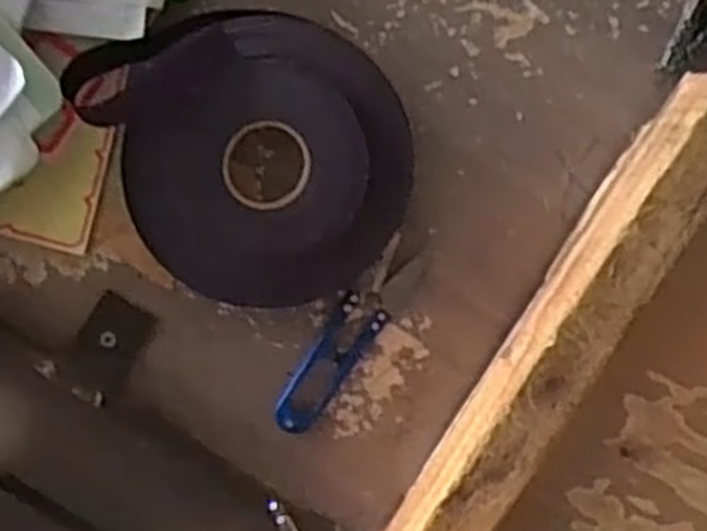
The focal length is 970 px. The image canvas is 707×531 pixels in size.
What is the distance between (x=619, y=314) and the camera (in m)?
0.440

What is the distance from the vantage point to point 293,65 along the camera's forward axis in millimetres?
458

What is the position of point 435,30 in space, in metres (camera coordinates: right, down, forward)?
(0.041, -0.117, 0.484)

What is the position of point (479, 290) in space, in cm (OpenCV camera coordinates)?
(6.4, 1.3, 49.9)

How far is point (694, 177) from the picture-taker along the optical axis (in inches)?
16.98

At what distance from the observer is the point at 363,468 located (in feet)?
1.662

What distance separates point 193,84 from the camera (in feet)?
1.489

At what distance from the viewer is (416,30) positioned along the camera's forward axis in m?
0.482

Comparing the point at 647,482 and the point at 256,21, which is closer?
the point at 256,21

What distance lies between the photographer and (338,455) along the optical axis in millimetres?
507

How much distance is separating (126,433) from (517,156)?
0.237 m

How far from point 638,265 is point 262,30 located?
20.4 centimetres

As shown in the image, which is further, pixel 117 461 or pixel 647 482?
pixel 647 482

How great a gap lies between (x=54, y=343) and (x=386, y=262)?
0.568 feet

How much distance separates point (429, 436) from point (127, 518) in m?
0.158

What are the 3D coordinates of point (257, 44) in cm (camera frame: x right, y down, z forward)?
(-4.5, -10.5, 45.5)

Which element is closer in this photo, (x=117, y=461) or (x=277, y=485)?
(x=117, y=461)

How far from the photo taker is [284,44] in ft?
1.496

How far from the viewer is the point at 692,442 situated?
506mm

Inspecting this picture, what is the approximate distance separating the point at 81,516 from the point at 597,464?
0.849 feet

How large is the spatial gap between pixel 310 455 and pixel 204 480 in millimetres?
66
